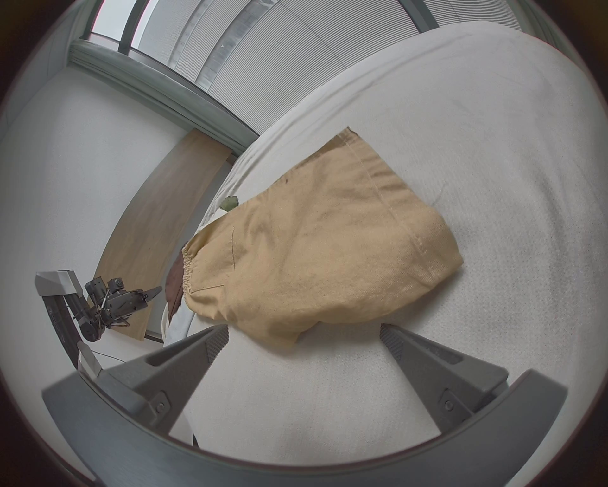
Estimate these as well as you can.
Q: Farther one, point (386,377) or point (159,314)?
a. point (386,377) b. point (159,314)
A: b
Q: what is distance of point (243,249) to the camera
a. 26.8cm b. 17.9cm
A: a
Q: How far does the camera sit from point (183,233)?
a. 90.6cm b. 61.7cm
A: a
